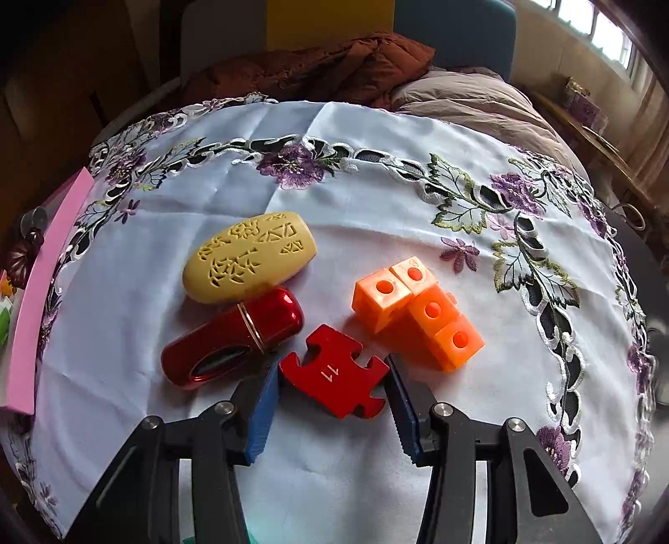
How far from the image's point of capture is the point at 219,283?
0.381 ft

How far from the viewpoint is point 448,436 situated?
6.3 cm

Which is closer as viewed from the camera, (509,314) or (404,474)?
(404,474)

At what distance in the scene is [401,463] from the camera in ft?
0.321

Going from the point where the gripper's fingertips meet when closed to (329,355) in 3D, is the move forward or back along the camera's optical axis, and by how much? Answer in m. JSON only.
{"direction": "back", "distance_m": 0.019}

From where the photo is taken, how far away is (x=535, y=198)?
0.617 ft

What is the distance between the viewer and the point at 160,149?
222mm

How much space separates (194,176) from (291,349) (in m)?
0.174

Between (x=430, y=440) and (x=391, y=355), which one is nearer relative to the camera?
(x=430, y=440)

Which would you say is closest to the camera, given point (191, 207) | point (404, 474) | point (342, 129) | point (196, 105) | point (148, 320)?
point (404, 474)

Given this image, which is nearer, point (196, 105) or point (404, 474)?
point (404, 474)

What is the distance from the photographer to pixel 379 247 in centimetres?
15.3

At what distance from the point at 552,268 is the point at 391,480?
0.191 m

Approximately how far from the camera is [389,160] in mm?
195

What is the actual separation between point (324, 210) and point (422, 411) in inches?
5.32

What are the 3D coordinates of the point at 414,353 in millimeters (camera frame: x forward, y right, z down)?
(124, 41, 31)

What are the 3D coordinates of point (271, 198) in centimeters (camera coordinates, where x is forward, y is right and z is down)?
(17.1, -4.4, -6.7)

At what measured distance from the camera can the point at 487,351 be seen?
0.124 meters

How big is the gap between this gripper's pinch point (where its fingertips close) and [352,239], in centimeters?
7.4

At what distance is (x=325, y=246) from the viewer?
152 millimetres

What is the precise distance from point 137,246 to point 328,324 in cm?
15.5

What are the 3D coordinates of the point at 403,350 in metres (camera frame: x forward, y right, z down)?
(0.125, 0.036, 0.029)

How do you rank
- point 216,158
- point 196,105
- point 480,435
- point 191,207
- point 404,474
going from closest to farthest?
point 480,435 < point 404,474 < point 191,207 < point 216,158 < point 196,105

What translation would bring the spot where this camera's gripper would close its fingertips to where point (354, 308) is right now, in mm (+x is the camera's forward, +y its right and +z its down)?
(0, 10, -29)

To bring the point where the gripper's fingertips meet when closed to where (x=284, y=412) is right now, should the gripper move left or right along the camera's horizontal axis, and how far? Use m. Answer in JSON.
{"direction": "left", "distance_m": 0.024}

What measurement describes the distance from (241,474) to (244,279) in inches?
3.72

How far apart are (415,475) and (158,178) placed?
0.982 feet
